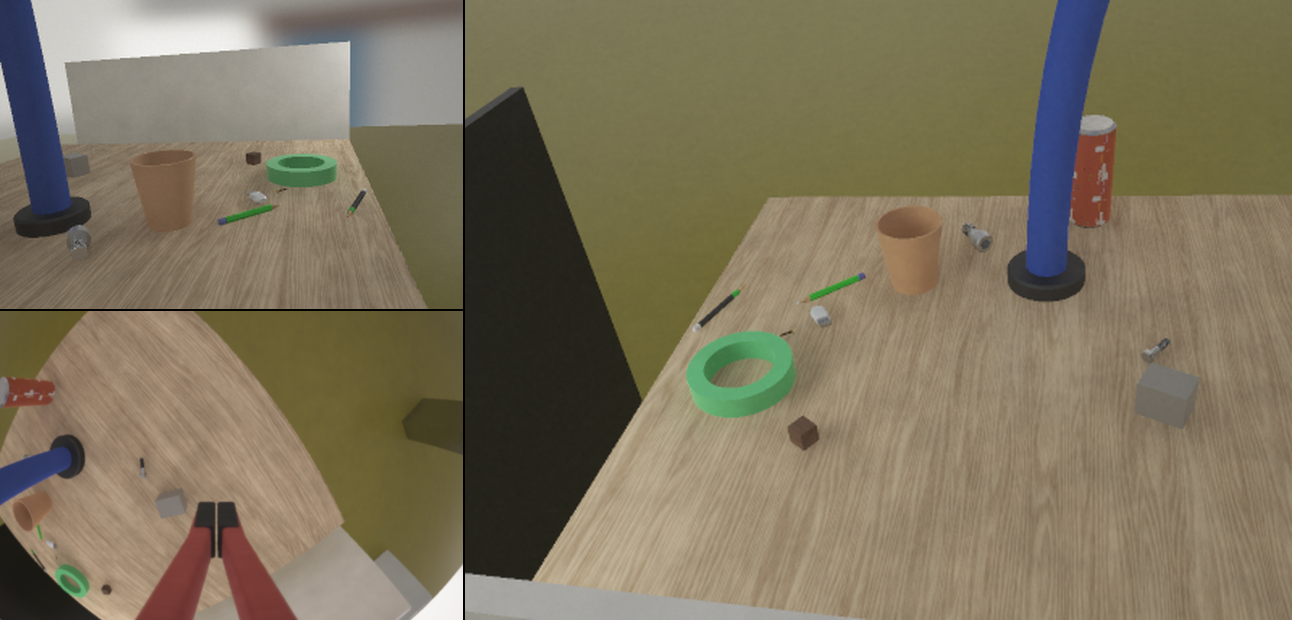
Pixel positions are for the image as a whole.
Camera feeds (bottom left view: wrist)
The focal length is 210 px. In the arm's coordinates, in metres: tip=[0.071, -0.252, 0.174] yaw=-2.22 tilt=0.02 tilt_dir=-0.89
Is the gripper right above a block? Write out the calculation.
Block: at (171, 503)
Where the gripper would land: (215, 446)
Offset right in the image ~ -0.074 m
Offset up in the image ~ -0.090 m
Image right, in the arm's axes = (cos(yaw), sin(yaw)) = (cos(-2.22), sin(-2.22)) = (-0.605, -0.797)
Image up, in the arm's axes = (-sin(yaw), cos(yaw)) = (0.797, -0.605)
Move = offset right * image right + offset up * image up = -0.074 * (-0.605, -0.797) + (-0.090) * (0.797, -0.605) = (-0.027, 0.113) m
Goal = tip + move = (0.071, -0.252) + (-0.027, 0.113) = (0.044, -0.139) m
Length of the move = sqrt((-0.027)**2 + 0.113**2) = 0.116 m
Lined up (within 0.02 m)? 0.116 >= 0.02, so no
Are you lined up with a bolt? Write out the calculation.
Bolt: at (142, 468)
Where the gripper would land: (215, 446)
Offset right in the image ~ -0.130 m
Offset up in the image ~ -0.034 m
Image right, in the arm's axes = (cos(yaw), sin(yaw)) = (cos(-2.22), sin(-2.22)) = (-0.605, -0.797)
Image up, in the arm's axes = (-sin(yaw), cos(yaw)) = (0.797, -0.605)
Move = offset right * image right + offset up * image up = -0.130 * (-0.605, -0.797) + (-0.034) * (0.797, -0.605) = (0.052, 0.124) m
Goal = tip + move = (0.071, -0.252) + (0.052, 0.124) = (0.123, -0.128) m
Length of the move = sqrt(0.052**2 + 0.124**2) = 0.134 m
Lined up (within 0.02 m)? 0.134 >= 0.02, so no
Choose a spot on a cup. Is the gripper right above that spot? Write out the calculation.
Cup: at (36, 509)
Where the gripper would land: (215, 446)
Offset right in the image ~ -0.383 m
Offset up in the image ~ -0.099 m
Image right, in the arm's axes = (cos(yaw), sin(yaw)) = (cos(-2.22), sin(-2.22)) = (-0.605, -0.797)
Image up, in the arm's axes = (-sin(yaw), cos(yaw)) = (0.797, -0.605)
Move = offset right * image right + offset up * image up = -0.383 * (-0.605, -0.797) + (-0.099) * (0.797, -0.605) = (0.153, 0.365) m
Goal = tip + move = (0.071, -0.252) + (0.153, 0.365) = (0.224, 0.113) m
Length of the move = sqrt(0.153**2 + 0.365**2) = 0.396 m
Lined up (within 0.02 m)? 0.396 >= 0.02, so no
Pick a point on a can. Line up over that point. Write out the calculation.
Can: at (23, 392)
Where the gripper would land: (215, 446)
Offset right in the image ~ -0.325 m
Offset up in the image ~ 0.132 m
Image right, in the arm's axes = (cos(yaw), sin(yaw)) = (cos(-2.22), sin(-2.22)) = (-0.605, -0.797)
Image up, in the arm's axes = (-sin(yaw), cos(yaw)) = (0.797, -0.605)
Move = offset right * image right + offset up * image up = -0.325 * (-0.605, -0.797) + 0.132 * (0.797, -0.605) = (0.302, 0.179) m
Goal = tip + move = (0.071, -0.252) + (0.302, 0.179) = (0.373, -0.073) m
Length of the move = sqrt(0.302**2 + 0.179**2) = 0.351 m
Already lined up (within 0.02 m)? 0.351 >= 0.02, so no
